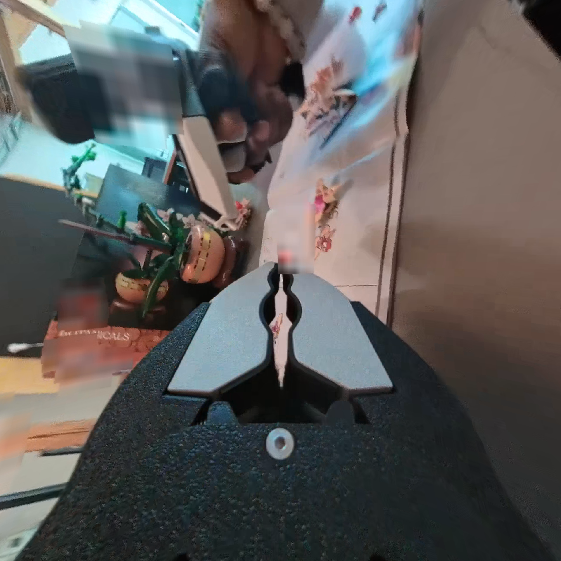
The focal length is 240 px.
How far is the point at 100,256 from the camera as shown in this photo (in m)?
0.307

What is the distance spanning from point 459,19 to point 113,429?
25.4 cm

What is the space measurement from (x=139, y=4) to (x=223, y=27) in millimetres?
6804

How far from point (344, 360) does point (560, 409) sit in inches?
2.94

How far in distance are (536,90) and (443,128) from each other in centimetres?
3.6

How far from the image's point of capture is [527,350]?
8.6cm

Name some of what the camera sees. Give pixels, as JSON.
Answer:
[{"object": "Lego box", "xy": [188, 242]}]

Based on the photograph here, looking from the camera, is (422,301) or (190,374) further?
(422,301)

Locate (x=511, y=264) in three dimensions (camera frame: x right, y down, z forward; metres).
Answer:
(0.094, -0.006, 0.095)

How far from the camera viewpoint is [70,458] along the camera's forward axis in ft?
7.306

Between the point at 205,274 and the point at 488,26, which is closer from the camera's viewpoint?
the point at 488,26

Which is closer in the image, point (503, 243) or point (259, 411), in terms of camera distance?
point (503, 243)

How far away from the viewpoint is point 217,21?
0.149m

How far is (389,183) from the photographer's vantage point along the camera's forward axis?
15.3cm

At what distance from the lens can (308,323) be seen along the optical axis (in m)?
0.085

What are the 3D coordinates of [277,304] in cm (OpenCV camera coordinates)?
(-0.3, 2.4, 23.4)

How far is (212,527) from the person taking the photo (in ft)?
0.129

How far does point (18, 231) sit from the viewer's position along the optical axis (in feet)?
1.236
